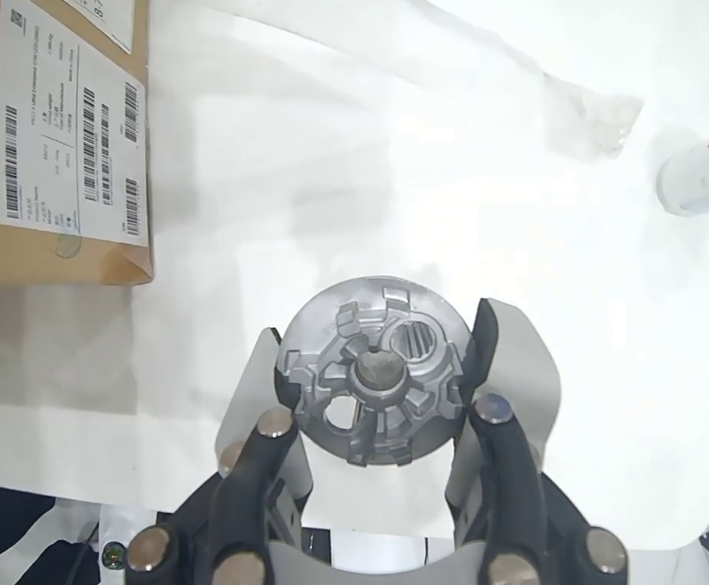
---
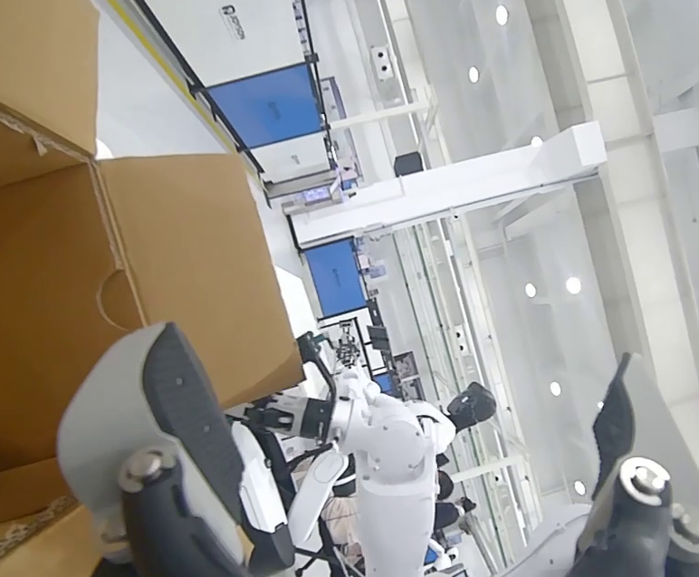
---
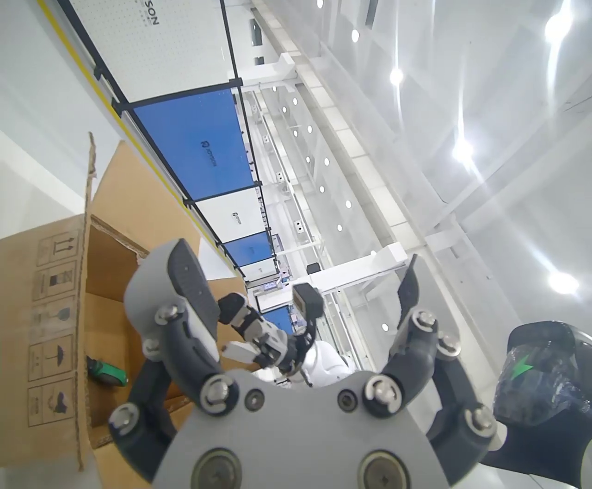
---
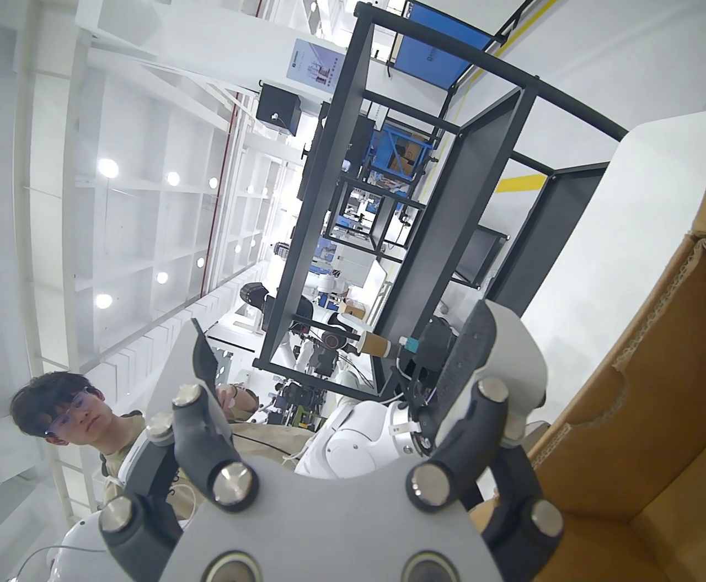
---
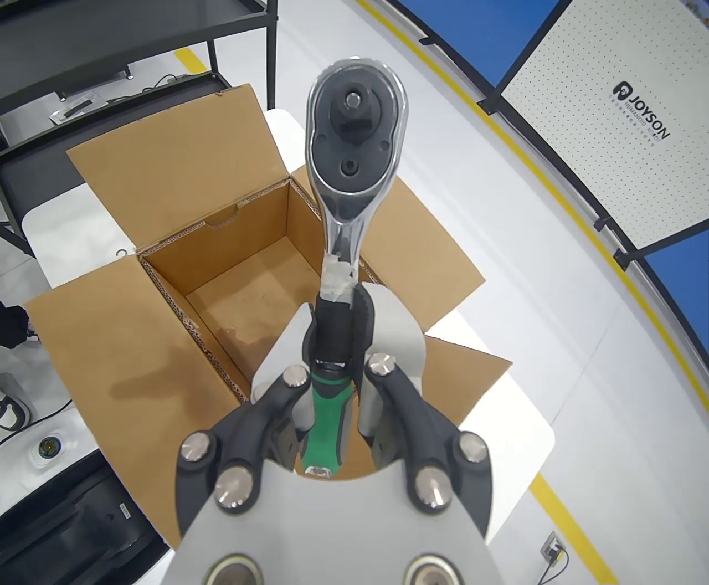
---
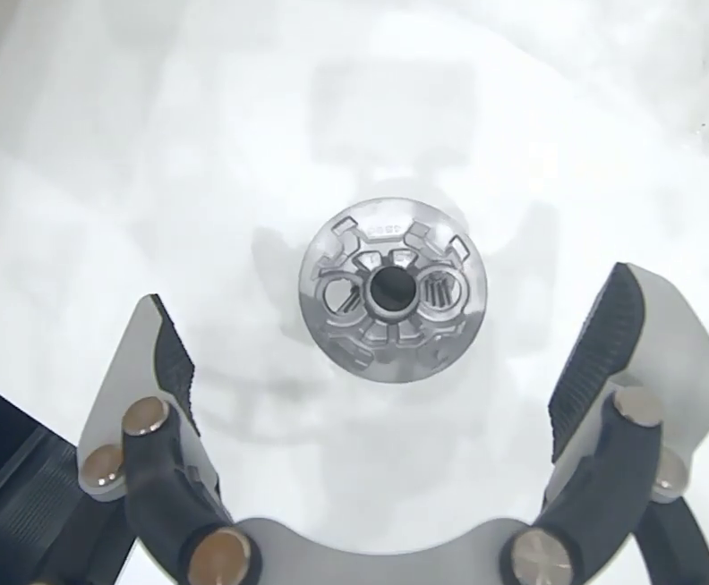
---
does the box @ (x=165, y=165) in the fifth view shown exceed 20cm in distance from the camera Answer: yes
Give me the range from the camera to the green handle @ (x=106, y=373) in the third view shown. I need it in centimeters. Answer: about 34.5cm
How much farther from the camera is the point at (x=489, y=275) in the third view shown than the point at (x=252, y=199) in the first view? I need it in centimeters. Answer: 404.6cm
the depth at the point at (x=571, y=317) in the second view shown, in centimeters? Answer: about 601.4cm
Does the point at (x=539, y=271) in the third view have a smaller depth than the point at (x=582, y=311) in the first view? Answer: no
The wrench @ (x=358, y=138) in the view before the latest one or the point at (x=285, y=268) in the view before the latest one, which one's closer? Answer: the wrench @ (x=358, y=138) in the view before the latest one
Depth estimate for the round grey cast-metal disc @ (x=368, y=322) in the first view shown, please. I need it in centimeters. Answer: about 10.0cm
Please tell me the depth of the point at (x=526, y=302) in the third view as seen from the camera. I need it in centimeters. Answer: about 376.7cm
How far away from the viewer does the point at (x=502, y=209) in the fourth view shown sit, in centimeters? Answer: about 167.0cm
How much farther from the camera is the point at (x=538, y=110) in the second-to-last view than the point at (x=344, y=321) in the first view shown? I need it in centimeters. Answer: 153.1cm
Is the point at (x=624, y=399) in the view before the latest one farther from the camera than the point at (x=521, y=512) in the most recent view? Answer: yes
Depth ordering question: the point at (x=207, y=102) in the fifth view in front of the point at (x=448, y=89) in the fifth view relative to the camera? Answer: yes
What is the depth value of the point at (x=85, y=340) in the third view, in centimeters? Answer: about 34.8cm
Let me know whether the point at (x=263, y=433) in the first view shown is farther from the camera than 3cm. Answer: yes
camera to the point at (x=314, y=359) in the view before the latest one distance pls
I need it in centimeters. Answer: about 12.8cm
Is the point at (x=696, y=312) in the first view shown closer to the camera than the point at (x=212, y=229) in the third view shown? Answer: yes
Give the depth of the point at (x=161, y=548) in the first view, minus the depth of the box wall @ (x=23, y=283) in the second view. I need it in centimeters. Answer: -30.4cm
